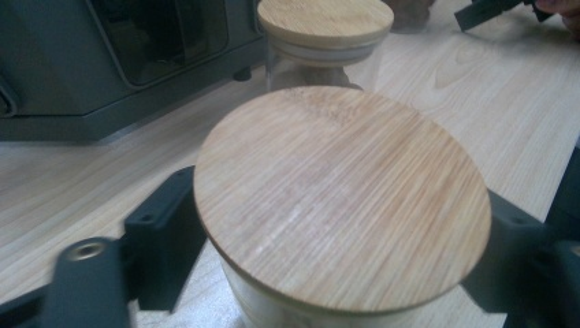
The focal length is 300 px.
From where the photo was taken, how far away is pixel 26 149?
0.573ft

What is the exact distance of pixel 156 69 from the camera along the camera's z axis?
0.517ft

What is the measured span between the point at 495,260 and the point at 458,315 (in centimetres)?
5.7

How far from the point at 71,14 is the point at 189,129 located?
0.273ft

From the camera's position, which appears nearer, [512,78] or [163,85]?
[163,85]

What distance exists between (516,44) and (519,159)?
182 mm

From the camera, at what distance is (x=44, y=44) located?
118 millimetres

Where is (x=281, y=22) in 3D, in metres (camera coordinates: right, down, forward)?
(-0.003, -0.053, 0.110)

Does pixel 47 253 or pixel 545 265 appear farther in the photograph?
pixel 47 253

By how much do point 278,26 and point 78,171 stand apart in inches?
5.43

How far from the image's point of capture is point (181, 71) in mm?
170

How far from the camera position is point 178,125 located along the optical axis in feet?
0.63

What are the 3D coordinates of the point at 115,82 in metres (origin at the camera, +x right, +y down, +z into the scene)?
(-0.086, -0.040, 0.145)

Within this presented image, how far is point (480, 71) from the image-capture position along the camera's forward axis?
0.825 feet

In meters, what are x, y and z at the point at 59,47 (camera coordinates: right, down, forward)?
(-0.095, -0.049, 0.122)

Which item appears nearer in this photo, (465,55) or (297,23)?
(297,23)

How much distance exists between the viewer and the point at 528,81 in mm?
243

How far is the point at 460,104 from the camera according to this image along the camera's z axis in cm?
21.6

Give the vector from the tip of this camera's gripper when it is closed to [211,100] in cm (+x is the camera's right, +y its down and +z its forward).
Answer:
(-6.5, -5.3, 9.5)

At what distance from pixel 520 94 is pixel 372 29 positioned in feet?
0.63

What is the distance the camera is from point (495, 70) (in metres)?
0.25

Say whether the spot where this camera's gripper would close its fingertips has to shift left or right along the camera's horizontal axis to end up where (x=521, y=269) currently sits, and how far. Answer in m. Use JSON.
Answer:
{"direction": "right", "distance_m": 0.043}

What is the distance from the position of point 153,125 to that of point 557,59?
346 mm

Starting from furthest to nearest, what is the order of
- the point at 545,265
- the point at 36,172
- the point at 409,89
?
the point at 409,89 → the point at 36,172 → the point at 545,265

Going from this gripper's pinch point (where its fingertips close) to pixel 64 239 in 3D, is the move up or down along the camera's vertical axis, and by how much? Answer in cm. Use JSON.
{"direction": "down", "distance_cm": 2.7}

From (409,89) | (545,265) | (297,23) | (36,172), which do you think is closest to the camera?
(545,265)

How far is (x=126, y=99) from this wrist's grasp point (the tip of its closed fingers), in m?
0.11
